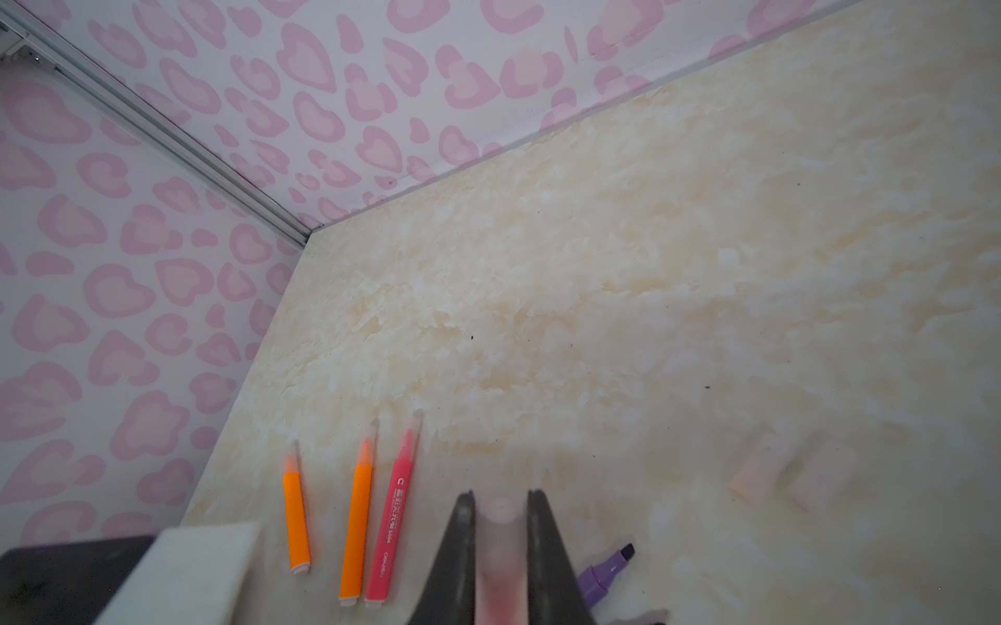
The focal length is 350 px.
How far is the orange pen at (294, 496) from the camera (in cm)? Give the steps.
True span: about 13.7 cm
Edge pixels: (290, 445), (301, 573)
Apparent span = sqrt((301 - 290)^2 + (573 - 445)^2) = 128 px
Depth = focal length * true span / apparent span = 350 * 13.7 / 128 = 37.5 cm
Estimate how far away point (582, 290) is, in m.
0.305
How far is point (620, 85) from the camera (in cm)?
40.6
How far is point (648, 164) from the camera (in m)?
0.329
